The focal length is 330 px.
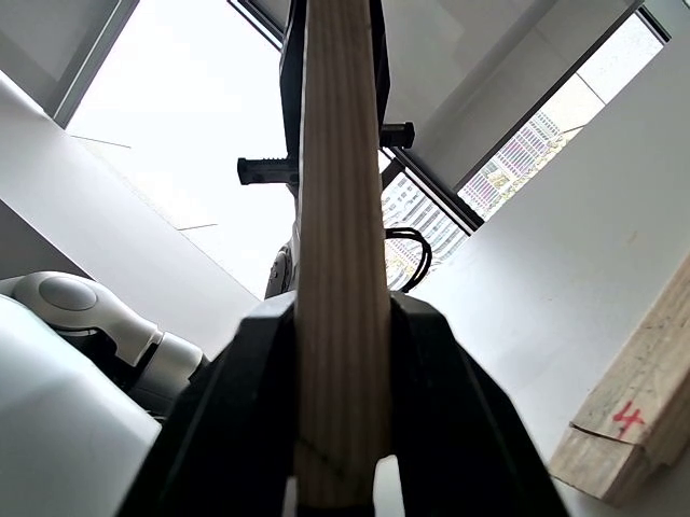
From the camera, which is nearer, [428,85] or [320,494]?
[320,494]

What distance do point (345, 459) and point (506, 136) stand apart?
5.363ft

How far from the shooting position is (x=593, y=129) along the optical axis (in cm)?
46.4

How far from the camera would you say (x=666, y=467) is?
0.128m

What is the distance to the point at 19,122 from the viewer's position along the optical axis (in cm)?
118.2

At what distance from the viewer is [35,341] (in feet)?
0.581

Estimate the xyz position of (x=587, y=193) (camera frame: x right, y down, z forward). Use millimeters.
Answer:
(260, -90, 352)

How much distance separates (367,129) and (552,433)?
19.6cm

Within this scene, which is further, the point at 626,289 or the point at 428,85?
the point at 428,85

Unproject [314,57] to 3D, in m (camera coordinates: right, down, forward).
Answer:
(-0.009, -0.068, 0.102)

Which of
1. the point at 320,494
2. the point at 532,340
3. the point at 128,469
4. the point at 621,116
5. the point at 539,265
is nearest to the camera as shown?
the point at 320,494

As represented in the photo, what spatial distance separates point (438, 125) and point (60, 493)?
153.9cm

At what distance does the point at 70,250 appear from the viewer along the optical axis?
0.921 meters

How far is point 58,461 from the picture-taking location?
5.62 inches

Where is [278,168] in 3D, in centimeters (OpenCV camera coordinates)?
(-3.4, -5.6, 16.7)

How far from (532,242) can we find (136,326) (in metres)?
0.415

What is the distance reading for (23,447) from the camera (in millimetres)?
136

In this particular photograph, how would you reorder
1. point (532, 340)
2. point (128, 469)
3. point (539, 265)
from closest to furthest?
point (128, 469) → point (532, 340) → point (539, 265)

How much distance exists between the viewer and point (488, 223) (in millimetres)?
525

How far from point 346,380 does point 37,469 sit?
155 millimetres

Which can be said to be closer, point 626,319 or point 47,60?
point 626,319

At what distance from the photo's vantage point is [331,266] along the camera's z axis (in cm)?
8.1

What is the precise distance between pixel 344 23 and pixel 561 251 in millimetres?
294
